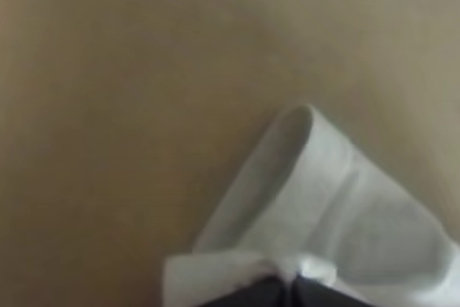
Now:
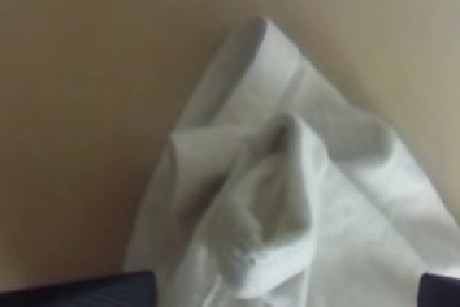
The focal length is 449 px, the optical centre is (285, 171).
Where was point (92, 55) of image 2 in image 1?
[106, 153]
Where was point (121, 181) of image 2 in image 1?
[136, 294]
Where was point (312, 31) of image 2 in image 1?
[380, 104]
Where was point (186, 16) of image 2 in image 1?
[223, 97]
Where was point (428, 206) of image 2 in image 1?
out of view
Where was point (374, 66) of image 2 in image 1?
[451, 140]
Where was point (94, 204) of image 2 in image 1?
out of view
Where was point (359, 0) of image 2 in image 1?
[441, 58]
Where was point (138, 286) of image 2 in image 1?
on the gripper
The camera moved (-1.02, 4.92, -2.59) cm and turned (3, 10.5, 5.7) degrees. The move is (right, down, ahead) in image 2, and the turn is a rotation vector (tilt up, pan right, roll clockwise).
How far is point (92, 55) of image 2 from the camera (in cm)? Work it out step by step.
In image 1: (106, 153)
Lens distortion: too large to triangulate
Estimated depth ≈ 14.6 cm
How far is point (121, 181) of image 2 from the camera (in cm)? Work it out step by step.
In image 1: (136, 294)
Lens distortion: too large to triangulate
Estimated depth ≈ 14.9 cm
